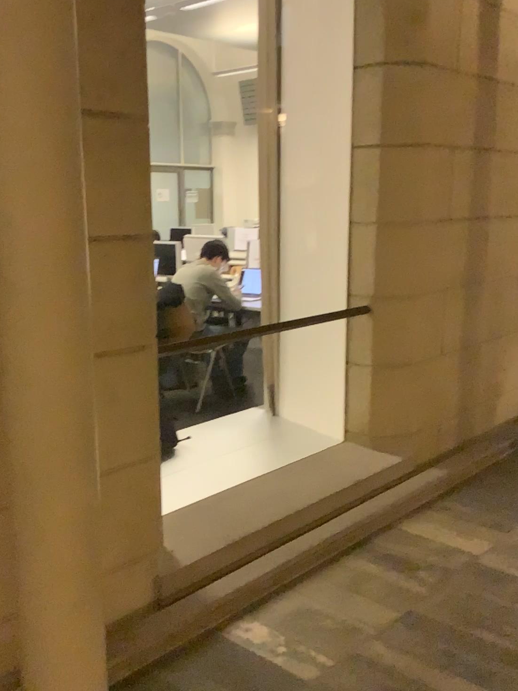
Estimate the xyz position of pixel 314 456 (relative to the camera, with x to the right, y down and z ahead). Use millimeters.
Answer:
(297, 598, 4046)

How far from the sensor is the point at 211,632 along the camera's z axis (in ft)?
8.51

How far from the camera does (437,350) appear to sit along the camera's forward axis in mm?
4347

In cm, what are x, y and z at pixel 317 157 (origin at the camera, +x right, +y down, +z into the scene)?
(33, -106, 425)

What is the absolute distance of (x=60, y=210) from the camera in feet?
5.38

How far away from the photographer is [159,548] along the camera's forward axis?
2.89 meters

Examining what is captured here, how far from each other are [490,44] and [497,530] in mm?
2737

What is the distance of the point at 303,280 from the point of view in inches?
175

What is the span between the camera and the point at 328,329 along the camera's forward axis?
4.39 m

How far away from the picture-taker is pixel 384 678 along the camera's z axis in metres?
2.36

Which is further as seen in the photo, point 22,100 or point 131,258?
point 131,258

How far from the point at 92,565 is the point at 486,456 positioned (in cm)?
310

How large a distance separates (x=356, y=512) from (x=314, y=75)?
7.79ft

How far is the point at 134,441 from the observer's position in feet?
8.55

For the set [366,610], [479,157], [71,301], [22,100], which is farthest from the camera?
[479,157]

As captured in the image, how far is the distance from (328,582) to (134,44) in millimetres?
2099

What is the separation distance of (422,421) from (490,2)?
240cm

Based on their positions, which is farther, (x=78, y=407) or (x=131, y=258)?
(x=131, y=258)

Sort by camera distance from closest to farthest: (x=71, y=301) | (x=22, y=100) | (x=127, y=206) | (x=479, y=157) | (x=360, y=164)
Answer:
(x=22, y=100) → (x=71, y=301) → (x=127, y=206) → (x=360, y=164) → (x=479, y=157)

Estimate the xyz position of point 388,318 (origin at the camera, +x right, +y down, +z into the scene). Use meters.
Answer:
(0.69, -0.14, 4.04)

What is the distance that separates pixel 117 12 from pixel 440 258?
2.47 meters

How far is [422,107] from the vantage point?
388cm

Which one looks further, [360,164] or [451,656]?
[360,164]
